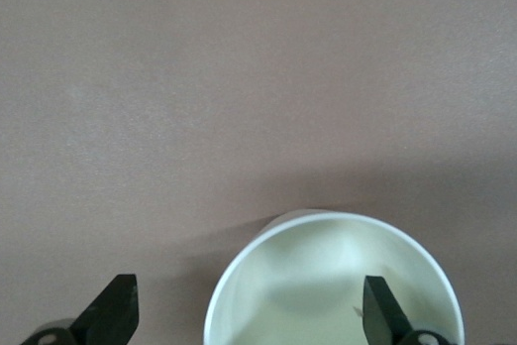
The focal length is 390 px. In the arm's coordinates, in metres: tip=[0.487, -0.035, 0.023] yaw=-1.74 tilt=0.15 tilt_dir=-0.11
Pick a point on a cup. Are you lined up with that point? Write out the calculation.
Cup: at (283, 320)
Where the gripper would land: (252, 288)
Gap right in the picture ≈ 0.014 m
Gap up in the picture ≈ -0.017 m
Picture right, in the arm's axes = (cos(yaw), sin(yaw)) = (cos(-1.74), sin(-1.74)) = (-0.168, -0.986)
Picture up, in the arm's axes = (-sin(yaw), cos(yaw)) = (0.986, -0.168)
Move = gap right · picture right + gap up · picture up = 0.014 · (-0.168, -0.986) + (-0.017) · (0.986, -0.168) = (-0.019, -0.011) m
New position = tip + move = (0.487, -0.035) + (-0.019, -0.011) = (0.468, -0.046) m
Distance to move = √((-0.019)² + (-0.011)²) = 0.022 m
Lined up (within 0.02 m)? 0.022 ≥ 0.02, so no
